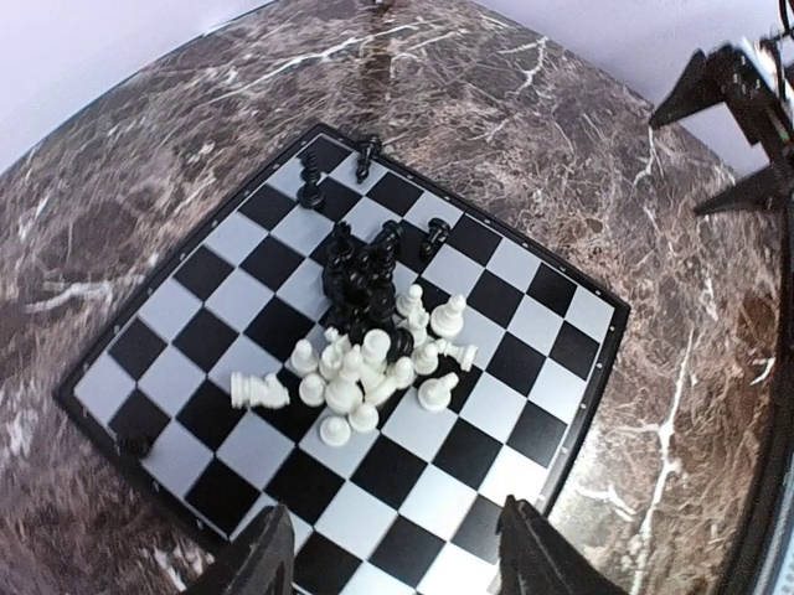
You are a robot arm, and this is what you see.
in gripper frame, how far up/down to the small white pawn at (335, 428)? Down by 6.0 cm.
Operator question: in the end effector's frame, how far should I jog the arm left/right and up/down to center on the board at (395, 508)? Right by 0.2 cm / down by 9.6 cm.
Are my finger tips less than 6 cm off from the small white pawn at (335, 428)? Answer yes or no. No.
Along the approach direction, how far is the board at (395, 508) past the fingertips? About 8.0 cm.
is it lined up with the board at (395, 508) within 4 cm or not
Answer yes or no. No.
